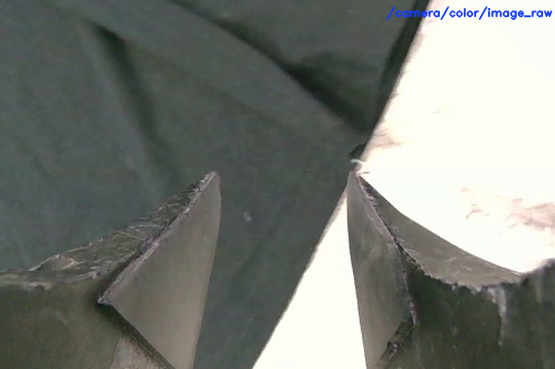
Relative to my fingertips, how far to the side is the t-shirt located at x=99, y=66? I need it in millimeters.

left 108 mm

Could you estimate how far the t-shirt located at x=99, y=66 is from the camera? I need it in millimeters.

248 mm

